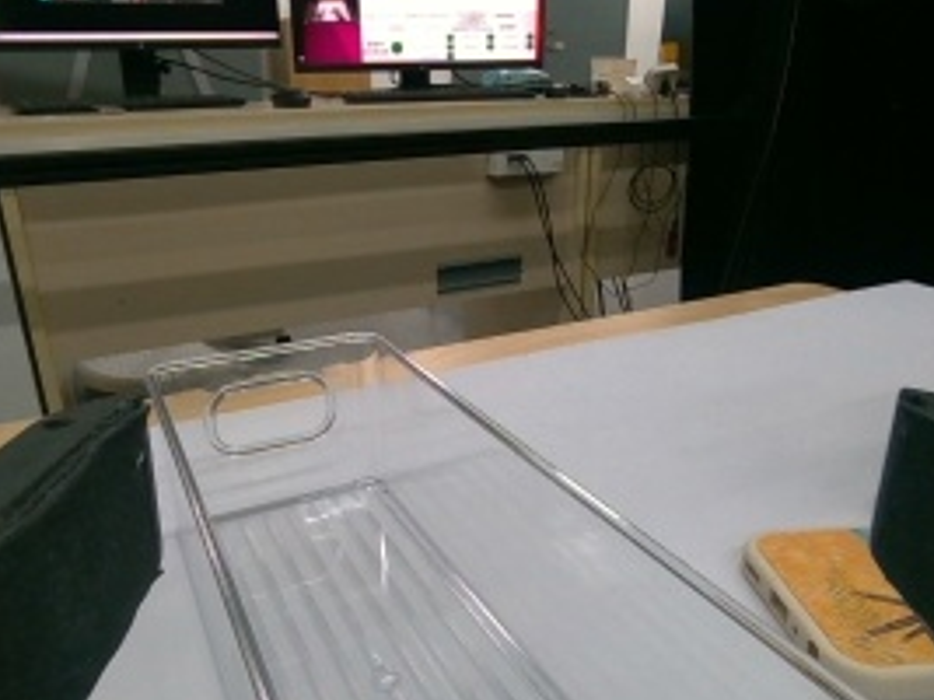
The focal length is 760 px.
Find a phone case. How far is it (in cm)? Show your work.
Position in the image: (813, 575)
Edge pixels: (791, 533), (910, 698)
Apparent size = √((910 - 791)² + (698 - 533)²) = 203 px
Actual size ≈ 7.0 cm
Distance = focal length × actual size / apparent size = 760 × 7.0 / 203 = 26.2 cm
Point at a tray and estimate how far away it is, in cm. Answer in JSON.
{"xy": [470, 642], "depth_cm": 25.6}
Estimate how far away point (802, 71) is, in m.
1.373
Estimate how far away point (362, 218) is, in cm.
153.0
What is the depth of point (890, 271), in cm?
139.8
